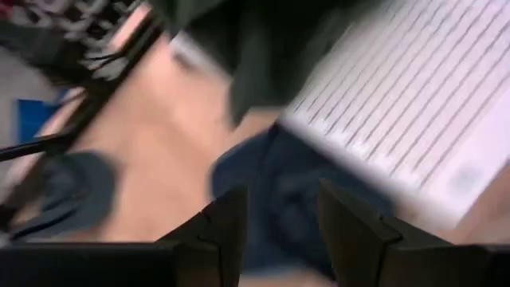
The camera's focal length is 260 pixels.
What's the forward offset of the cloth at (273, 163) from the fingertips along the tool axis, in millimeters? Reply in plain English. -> About 210 mm, forward only.
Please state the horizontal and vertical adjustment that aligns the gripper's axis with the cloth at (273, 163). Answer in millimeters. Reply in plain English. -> It's 12 mm right and 85 mm down in the gripper's frame.
